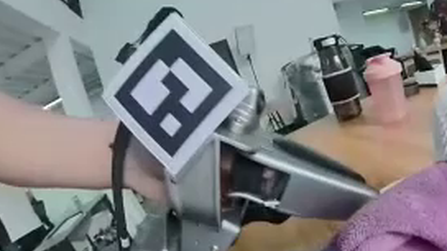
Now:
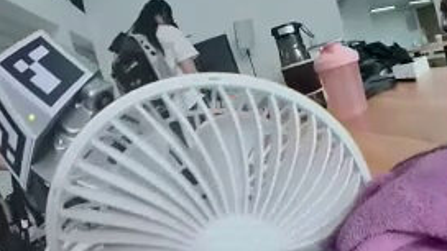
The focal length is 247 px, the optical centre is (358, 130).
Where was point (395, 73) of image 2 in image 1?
[417, 78]
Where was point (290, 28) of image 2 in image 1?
[331, 40]
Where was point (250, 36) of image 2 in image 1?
[251, 41]
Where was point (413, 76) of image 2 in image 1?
[434, 82]
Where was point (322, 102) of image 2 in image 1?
[357, 108]
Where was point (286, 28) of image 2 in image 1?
[328, 40]
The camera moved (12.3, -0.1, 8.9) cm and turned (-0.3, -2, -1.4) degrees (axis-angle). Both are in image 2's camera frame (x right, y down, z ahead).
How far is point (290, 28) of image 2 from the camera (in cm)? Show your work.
In image 1: (331, 40)
Lens distortion: too large to triangulate
Depth by eye ~ 59.6 cm
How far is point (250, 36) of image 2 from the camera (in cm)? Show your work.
In image 1: (251, 41)
Lens distortion: too large to triangulate
Depth by eye ~ 319.3 cm
